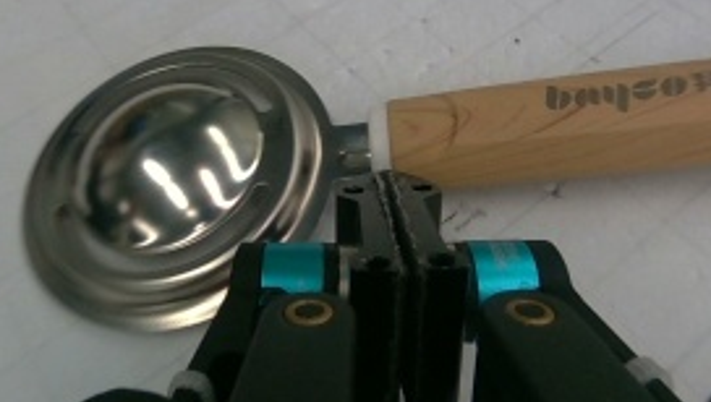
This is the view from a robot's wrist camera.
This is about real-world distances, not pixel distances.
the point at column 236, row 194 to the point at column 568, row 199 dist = 71 mm
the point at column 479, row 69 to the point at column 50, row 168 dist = 105 mm
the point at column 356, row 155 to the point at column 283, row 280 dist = 53 mm
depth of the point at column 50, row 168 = 128 mm
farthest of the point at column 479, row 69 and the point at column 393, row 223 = The point at column 479, row 69
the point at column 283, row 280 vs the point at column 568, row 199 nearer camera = The point at column 283, row 280
